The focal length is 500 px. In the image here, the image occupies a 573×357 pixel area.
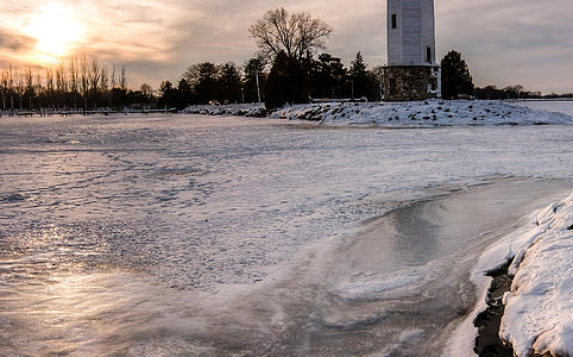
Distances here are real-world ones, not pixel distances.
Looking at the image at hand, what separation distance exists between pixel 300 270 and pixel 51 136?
1028 inches

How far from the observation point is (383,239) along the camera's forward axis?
6.48 metres

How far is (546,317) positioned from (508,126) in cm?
3043

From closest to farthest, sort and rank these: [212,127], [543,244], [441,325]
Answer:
1. [441,325]
2. [543,244]
3. [212,127]

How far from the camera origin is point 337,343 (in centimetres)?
379

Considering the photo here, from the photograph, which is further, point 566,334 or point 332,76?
point 332,76

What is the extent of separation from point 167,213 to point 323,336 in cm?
476

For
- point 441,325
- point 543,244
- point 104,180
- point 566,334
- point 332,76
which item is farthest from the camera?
point 332,76

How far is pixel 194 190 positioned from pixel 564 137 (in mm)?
18107

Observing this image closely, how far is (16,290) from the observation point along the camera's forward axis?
477 centimetres

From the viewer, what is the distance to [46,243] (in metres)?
6.39

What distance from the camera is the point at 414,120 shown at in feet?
116

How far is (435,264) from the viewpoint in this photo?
549cm

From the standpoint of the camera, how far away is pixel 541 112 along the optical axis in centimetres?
4086

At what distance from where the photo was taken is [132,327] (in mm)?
4009

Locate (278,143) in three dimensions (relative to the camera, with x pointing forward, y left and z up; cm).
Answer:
(2091, 35, 146)

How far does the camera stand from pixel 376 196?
911cm

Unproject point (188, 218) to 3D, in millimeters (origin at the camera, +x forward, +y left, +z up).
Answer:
(7715, 1531, -619)

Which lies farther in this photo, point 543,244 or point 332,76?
point 332,76

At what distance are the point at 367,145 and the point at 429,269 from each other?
46.5 ft

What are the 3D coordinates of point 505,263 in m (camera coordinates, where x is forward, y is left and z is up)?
(5.27, -2.27, -0.88)

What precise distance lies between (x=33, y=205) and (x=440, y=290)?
710cm

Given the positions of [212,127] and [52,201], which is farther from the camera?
[212,127]
